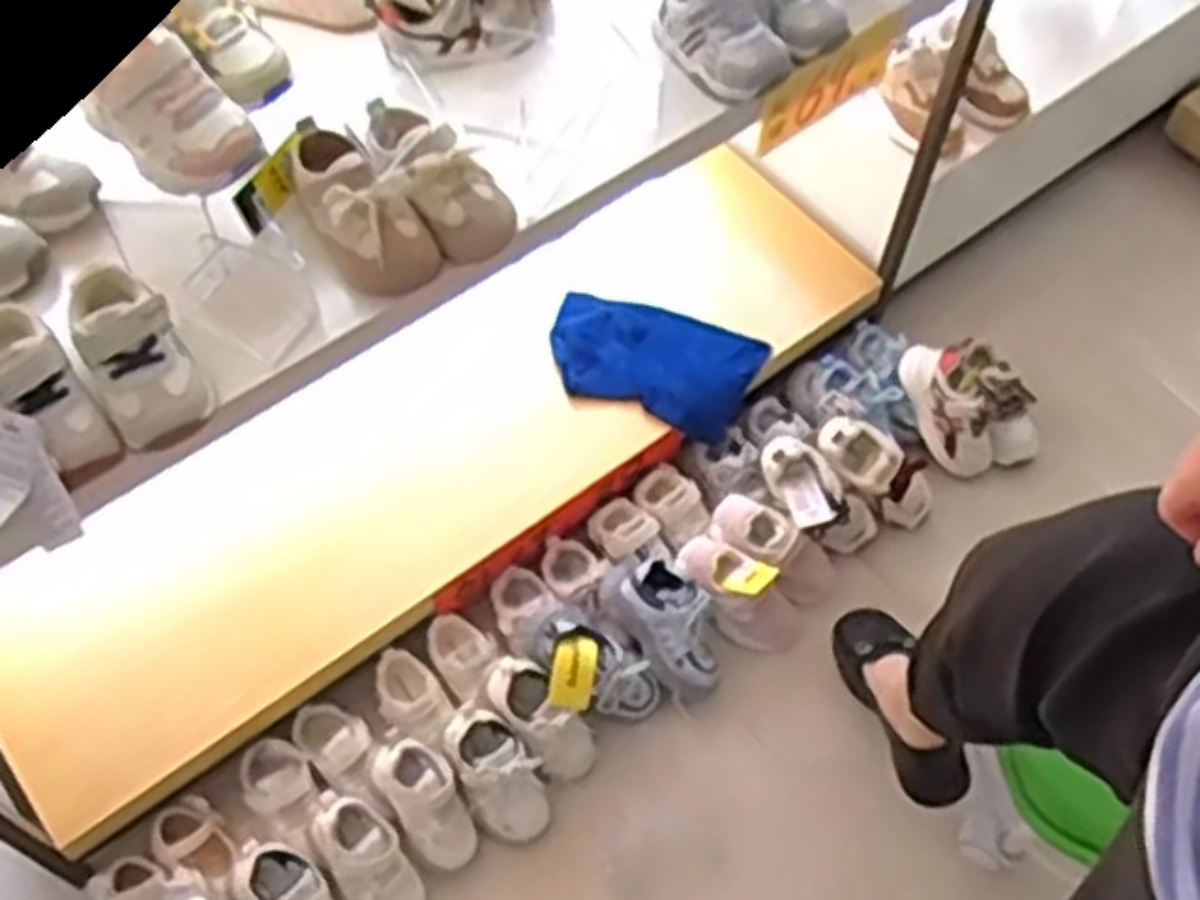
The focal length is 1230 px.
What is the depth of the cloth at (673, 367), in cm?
148.6
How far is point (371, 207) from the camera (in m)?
0.876
